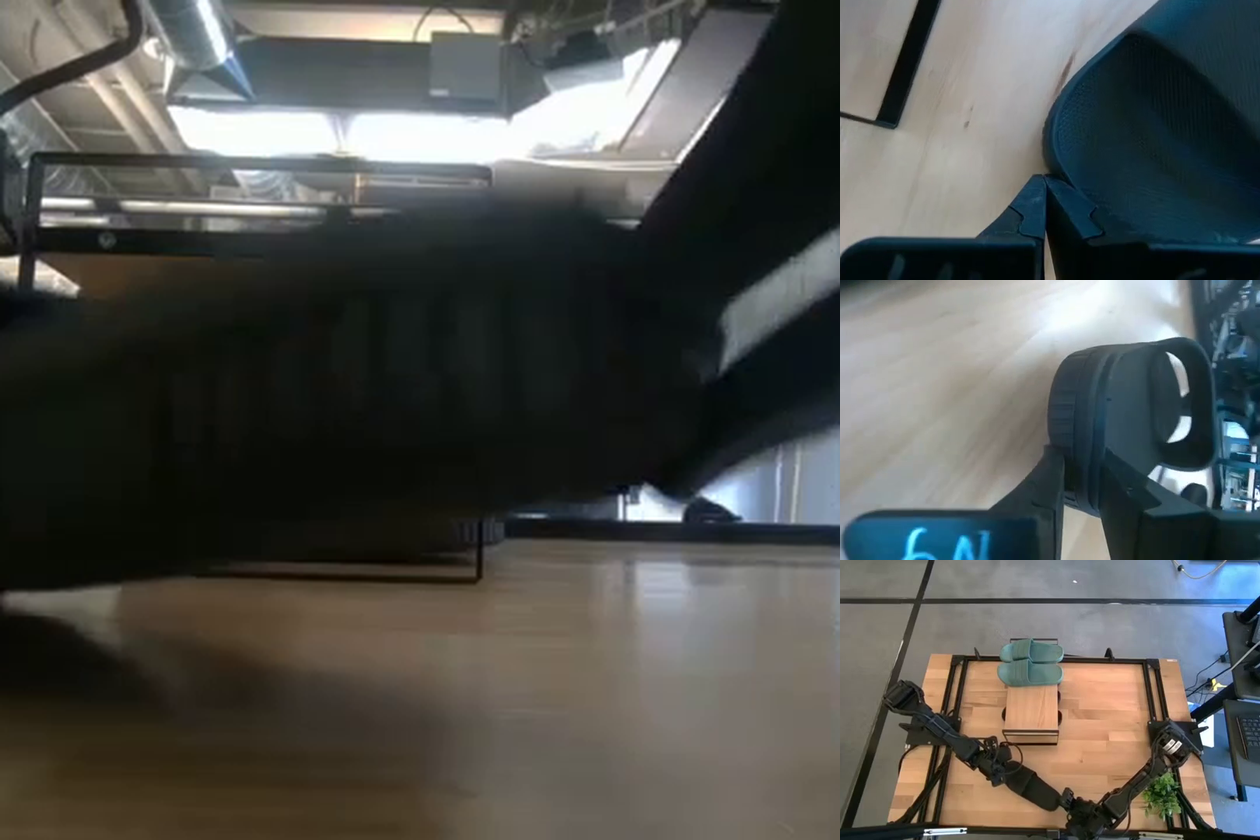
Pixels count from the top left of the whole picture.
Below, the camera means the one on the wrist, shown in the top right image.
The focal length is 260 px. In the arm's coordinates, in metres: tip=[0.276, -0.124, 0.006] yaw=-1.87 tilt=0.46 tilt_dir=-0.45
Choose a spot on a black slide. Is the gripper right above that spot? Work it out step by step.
Black slide: pixel (1169, 129)
Going straight down, the gripper lands at: (1031, 182)
Gap right in the picture ~ 0.062 m
Gap up in the picture ~ 0.024 m
Picture right, in the arm's axes = (cos(yaw), sin(yaw)) = (cos(-1.87), sin(-1.87)) = (-0.295, -0.956)
Picture up, in the arm's axes = (-sin(yaw), cos(yaw)) = (0.956, -0.295)
Move = gap right * picture right + gap up * picture up = 0.062 * (-0.295, -0.956) + 0.024 * (0.956, -0.295) = (0.005, -0.066) m
Goal = tip + move = (0.276, -0.124) + (0.005, -0.066) = (0.281, -0.190) m
Distance to move = sqrt(0.005**2 + (-0.066)**2) = 0.066 m
Lined up (within 0.02 m)? 0.066 >= 0.02, so no
